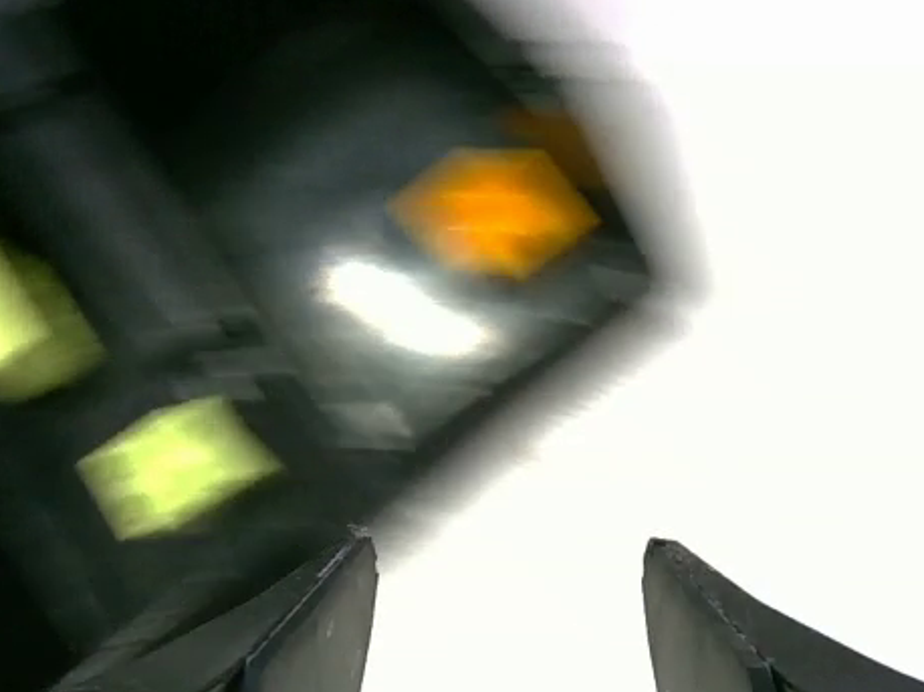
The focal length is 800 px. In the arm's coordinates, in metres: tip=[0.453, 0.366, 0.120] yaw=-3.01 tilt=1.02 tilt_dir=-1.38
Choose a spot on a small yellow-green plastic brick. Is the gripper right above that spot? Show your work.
Small yellow-green plastic brick: at (186, 456)
Spot straight below the gripper: (545, 565)
Error right in the image ≈ -0.114 m
Error up in the image ≈ 0.035 m
Image right, in the arm's axes = (cos(yaw), sin(yaw)) = (cos(-3.01), sin(-3.01)) = (-0.991, -0.131)
Image up, in the arm's axes = (-sin(yaw), cos(yaw)) = (0.131, -0.991)
Move = error right × image right + error up × image up = -0.114 × (-0.991, -0.131) + 0.035 × (0.131, -0.991) = (0.118, -0.020) m
Target = tip + move = (0.453, 0.366) + (0.118, -0.020) = (0.571, 0.346) m
Distance to move = √(0.118² + (-0.020)²) = 0.120 m
Lined up (within 0.02 m)? 0.120 ≥ 0.02, so no
